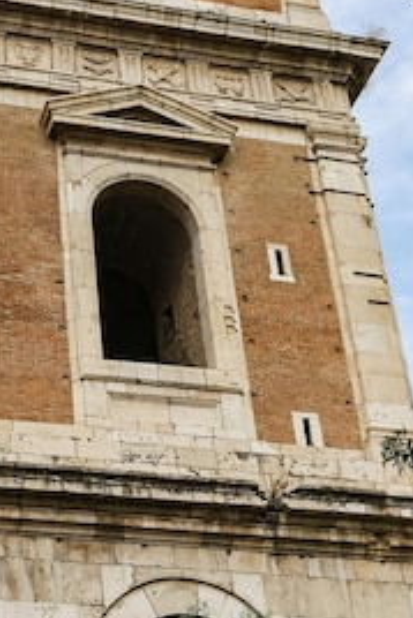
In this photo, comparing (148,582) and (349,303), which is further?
(349,303)

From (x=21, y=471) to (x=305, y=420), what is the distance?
3575mm

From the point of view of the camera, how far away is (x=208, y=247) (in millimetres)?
19378

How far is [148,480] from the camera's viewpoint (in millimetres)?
16508

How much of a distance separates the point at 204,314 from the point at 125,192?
1.95 meters

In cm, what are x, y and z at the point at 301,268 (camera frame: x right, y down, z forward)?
(107, -46, 1974)

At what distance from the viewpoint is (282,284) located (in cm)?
1951

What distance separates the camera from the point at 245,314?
1905 centimetres

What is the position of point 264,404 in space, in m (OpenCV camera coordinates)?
(0.60, 1.00, 18.37)

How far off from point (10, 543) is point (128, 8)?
24.6 feet

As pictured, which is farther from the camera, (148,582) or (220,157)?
(220,157)

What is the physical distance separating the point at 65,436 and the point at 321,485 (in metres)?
2.59

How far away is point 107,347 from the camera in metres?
21.2

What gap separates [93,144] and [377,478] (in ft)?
16.4

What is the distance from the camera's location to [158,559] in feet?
53.8

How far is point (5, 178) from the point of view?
62.5ft

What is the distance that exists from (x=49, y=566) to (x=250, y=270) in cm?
484

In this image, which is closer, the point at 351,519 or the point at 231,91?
the point at 351,519

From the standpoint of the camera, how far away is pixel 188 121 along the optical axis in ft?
66.4

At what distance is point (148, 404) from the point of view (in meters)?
17.9

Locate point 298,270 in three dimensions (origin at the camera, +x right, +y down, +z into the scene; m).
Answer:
(1.04, -0.43, 19.71)
